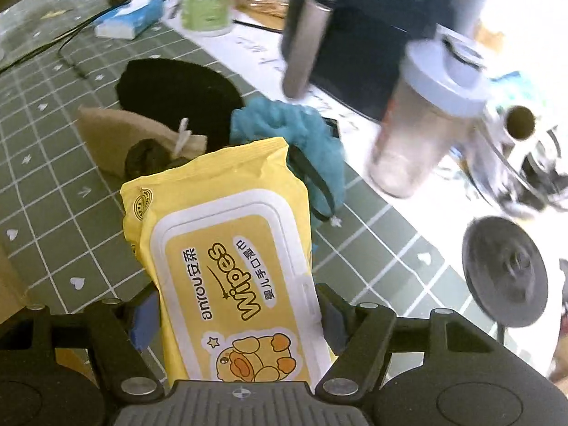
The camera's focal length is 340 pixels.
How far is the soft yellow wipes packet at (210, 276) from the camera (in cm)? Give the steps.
Physical size ~ 6.1 cm
Edges: (155, 286), (311, 259)
Apparent size = sqrt((311 - 155)**2 + (286 - 259)**2) = 158 px
Depth = focal length * physical size / apparent size = 340 * 6.1 / 158 = 13.1 cm
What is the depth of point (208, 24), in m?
0.507
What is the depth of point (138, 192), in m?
0.143
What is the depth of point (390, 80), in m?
0.359
